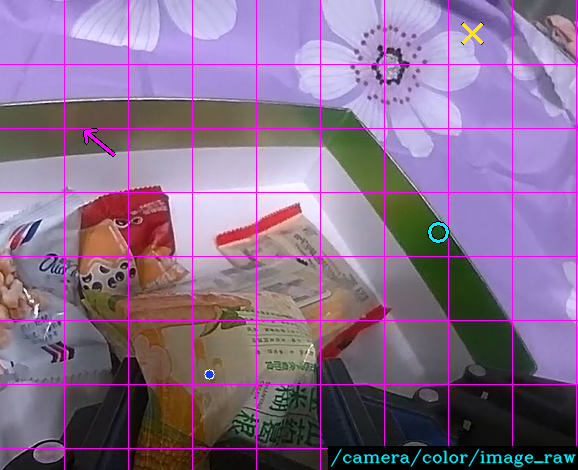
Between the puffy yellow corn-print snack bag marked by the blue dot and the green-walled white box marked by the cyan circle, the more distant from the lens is the green-walled white box.
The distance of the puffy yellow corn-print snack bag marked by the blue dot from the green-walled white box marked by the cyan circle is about 18 centimetres.
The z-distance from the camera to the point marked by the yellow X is 49 centimetres.
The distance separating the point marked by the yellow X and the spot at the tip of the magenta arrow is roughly 50 centimetres.
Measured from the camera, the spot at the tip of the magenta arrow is 19 centimetres away.
